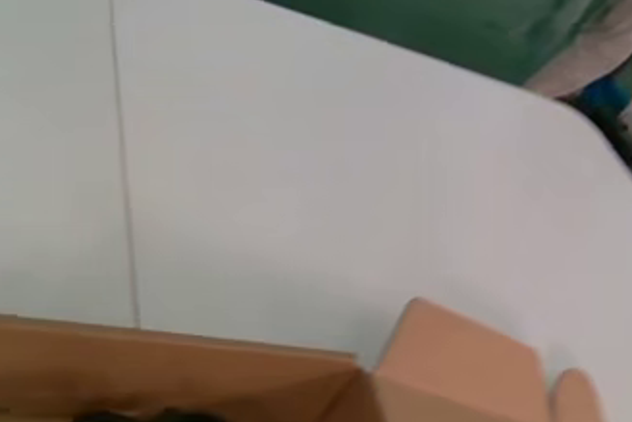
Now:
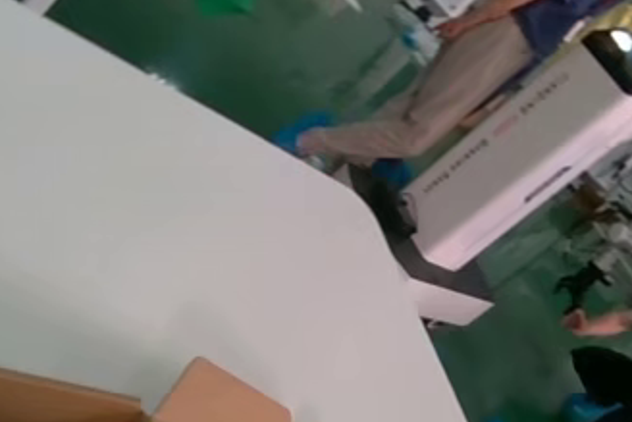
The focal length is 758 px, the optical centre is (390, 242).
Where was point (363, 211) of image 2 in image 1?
[587, 129]
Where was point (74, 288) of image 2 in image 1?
[272, 246]
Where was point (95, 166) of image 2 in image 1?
[278, 119]
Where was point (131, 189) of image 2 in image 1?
[321, 137]
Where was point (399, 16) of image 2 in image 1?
out of view
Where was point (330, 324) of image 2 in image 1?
[568, 252]
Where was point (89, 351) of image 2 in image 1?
[298, 311]
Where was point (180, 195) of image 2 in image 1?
[374, 136]
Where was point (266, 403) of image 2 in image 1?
[507, 345]
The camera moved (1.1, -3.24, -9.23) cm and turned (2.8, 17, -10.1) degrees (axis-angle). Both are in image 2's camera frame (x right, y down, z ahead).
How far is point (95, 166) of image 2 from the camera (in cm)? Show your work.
Same point in image 1: (278, 119)
Lens distortion: small
With the camera's turn undone = (278, 119) rotated by (-2.8, -17, 10.1) degrees = (56, 107)
Shift in y = 107 - 166 = -59 px
Pixels from centre = 107 - 242 = -135 px
Depth = (focal length * move down - pixels from centre * move ahead) / shift = (758 * (-3.24) - (-135) * (-9.23)) / (-59) = (-2455.92 - 1246.05) / (-59) = -3701.97 / (-59) = 62.7 cm
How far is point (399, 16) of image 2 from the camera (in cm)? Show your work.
Same point in image 1: out of view, so can't triangulate
Estimated depth ~ 487.3 cm
